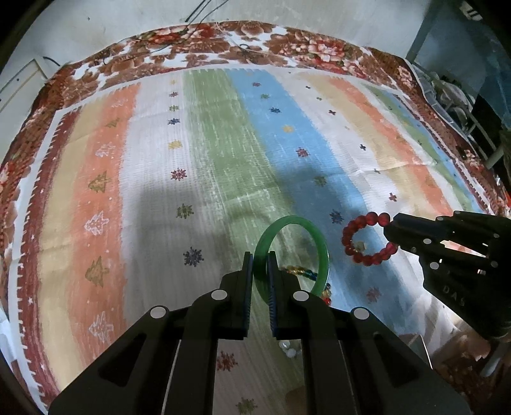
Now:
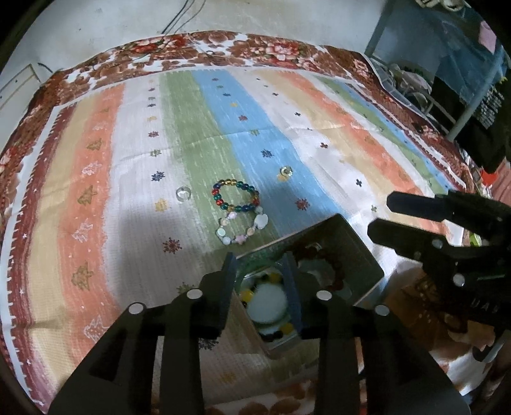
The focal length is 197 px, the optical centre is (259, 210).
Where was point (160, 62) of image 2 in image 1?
[184, 56]
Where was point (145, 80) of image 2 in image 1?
[165, 80]
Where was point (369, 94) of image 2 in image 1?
[415, 108]
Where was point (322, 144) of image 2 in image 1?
[390, 196]
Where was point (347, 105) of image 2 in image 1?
[403, 129]
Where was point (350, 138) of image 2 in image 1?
[413, 180]
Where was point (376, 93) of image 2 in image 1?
[422, 107]
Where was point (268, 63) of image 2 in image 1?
[312, 64]
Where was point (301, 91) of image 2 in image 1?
[357, 108]
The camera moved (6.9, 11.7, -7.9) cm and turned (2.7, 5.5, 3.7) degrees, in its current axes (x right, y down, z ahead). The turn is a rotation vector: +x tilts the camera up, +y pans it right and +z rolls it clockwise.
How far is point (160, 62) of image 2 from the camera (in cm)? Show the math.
Same point in image 1: (184, 56)
Lens distortion: too large to triangulate
Depth ≈ 52.4 cm
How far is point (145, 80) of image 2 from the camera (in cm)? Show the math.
Same point in image 1: (165, 80)
Lens distortion: too large to triangulate
Depth ≈ 43.5 cm
